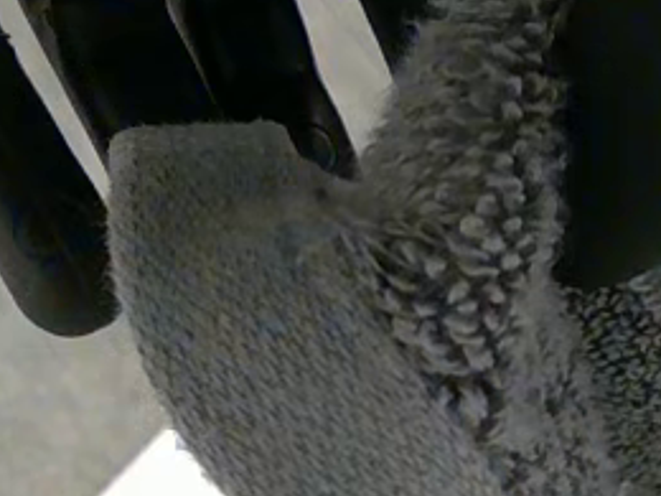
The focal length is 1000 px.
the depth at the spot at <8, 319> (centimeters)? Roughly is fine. 61
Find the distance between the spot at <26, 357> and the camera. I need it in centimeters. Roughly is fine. 62
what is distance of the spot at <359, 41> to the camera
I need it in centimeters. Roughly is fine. 65
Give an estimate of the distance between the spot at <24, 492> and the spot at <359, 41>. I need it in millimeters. 363
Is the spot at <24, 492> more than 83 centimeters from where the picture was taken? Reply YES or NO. NO
